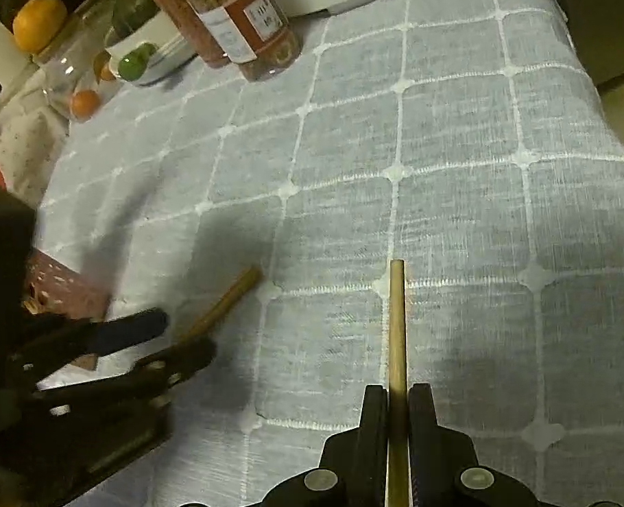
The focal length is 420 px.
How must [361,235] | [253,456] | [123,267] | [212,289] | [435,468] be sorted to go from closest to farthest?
1. [435,468]
2. [253,456]
3. [361,235]
4. [212,289]
5. [123,267]

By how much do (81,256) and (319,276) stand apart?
263 mm

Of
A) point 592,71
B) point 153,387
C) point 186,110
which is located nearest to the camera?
point 153,387

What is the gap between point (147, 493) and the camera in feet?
0.715

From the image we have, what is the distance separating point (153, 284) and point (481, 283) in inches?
8.71

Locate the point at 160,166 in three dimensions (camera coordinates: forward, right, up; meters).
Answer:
(0.352, -0.136, 0.077)

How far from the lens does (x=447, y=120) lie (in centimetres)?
23.0

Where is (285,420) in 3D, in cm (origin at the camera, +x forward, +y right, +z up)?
(19.7, -1.5, -8.2)

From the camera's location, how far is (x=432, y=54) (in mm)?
260

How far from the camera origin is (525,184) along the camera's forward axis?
7.49 inches

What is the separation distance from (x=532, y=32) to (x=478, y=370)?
22.6 cm

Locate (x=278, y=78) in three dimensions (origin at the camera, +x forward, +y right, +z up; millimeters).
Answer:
(328, -32, 143)

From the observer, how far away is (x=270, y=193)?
27.1 cm

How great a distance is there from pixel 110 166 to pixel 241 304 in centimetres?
26.5

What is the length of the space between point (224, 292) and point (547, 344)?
18.1cm

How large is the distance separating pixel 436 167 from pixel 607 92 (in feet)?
1.721

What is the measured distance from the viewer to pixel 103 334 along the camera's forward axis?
21.5 centimetres

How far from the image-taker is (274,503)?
0.063 m

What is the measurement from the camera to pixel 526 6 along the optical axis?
243mm

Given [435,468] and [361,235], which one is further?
[361,235]

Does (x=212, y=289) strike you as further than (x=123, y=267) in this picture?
No

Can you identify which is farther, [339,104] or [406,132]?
[339,104]

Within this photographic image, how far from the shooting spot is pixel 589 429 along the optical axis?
0.422ft
